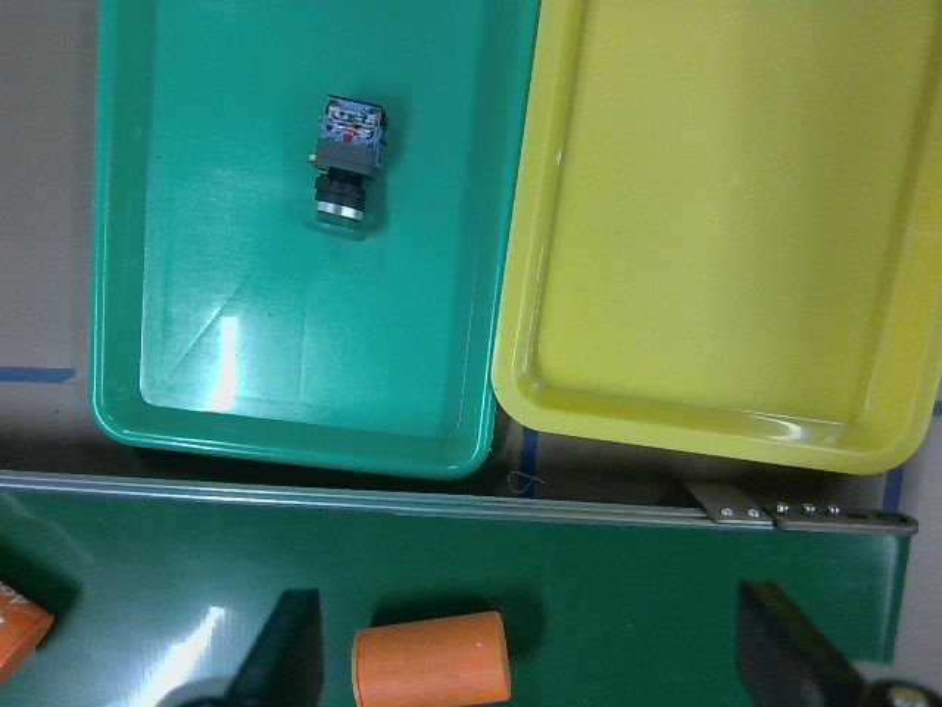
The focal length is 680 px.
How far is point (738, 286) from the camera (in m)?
0.426
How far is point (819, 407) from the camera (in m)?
0.437
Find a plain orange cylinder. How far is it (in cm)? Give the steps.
Location: (433, 657)
Edges: (352, 675), (507, 655)
Span in the image = √((507 - 352)² + (675 - 655)²) = 156 px
Physical span ≈ 8.3 cm
Distance = focal length · physical span / span in the image = 680 · 8.3 / 156 = 36.2 cm
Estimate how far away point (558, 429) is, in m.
0.414
